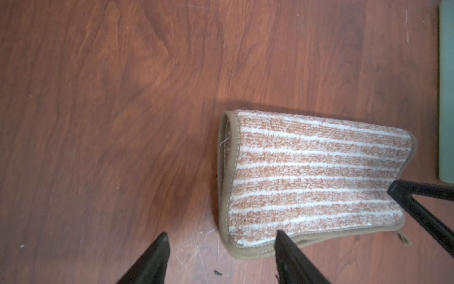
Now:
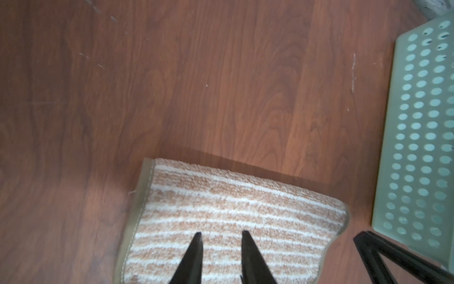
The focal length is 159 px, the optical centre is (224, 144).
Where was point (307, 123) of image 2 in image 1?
[373, 63]
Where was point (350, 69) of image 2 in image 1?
[403, 23]
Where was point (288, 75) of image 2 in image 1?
[356, 18]
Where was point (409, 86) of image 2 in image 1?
out of view
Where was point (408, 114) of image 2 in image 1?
out of view
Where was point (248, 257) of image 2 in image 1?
on the gripper
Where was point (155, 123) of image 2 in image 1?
[263, 36]
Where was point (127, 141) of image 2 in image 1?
[245, 46]
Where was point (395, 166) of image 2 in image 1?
out of view
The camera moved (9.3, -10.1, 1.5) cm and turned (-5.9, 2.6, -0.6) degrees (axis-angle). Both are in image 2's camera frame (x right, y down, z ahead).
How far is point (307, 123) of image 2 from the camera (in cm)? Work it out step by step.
Match in image 1: (373, 63)
Lens distortion: small, but non-square pixels can throw off triangulation
Estimated depth: about 20.2 cm
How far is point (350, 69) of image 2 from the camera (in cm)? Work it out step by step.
Match in image 1: (403, 23)
Lens distortion: small, but non-square pixels can throw off triangulation
Estimated depth: about 22.8 cm
